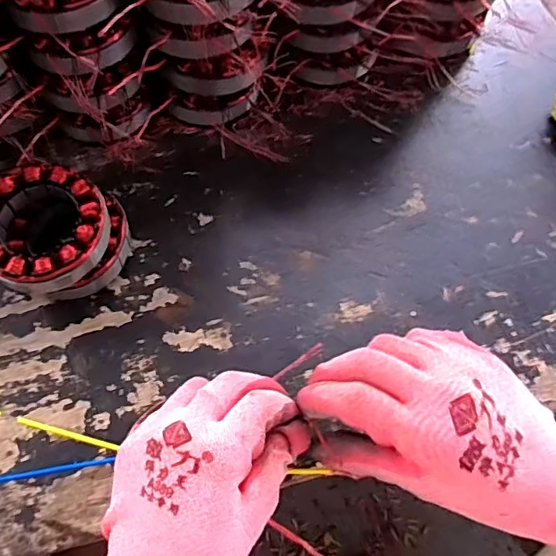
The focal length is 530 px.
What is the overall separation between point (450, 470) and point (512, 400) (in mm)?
49

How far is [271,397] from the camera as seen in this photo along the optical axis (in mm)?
283

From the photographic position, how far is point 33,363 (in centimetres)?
34.7

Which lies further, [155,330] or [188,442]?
[155,330]

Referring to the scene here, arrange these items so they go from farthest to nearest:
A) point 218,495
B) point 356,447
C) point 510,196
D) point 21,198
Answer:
point 510,196
point 21,198
point 356,447
point 218,495

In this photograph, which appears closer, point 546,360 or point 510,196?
point 546,360

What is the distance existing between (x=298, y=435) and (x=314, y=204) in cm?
18.9

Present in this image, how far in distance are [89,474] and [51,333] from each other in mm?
100

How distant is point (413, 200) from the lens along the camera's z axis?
1.402 feet

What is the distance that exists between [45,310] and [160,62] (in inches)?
8.03

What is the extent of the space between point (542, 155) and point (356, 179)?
0.146m

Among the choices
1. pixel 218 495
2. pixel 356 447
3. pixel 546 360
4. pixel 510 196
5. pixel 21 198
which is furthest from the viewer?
pixel 510 196

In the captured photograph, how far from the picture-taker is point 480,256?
0.413 m

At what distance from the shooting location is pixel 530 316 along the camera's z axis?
0.396m

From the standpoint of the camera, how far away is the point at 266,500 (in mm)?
274

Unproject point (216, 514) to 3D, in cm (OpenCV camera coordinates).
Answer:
(-2.9, 10.8, 24.5)

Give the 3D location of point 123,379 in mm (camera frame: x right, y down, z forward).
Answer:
(-105, 68, 348)

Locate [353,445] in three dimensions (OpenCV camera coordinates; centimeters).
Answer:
(3.8, 8.9, 29.7)

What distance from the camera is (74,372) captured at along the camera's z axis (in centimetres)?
34.7

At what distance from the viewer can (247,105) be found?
42.6cm

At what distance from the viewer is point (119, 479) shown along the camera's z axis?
0.883 ft

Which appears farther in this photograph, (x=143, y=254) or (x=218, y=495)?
(x=143, y=254)

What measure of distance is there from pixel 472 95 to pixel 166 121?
25.8cm
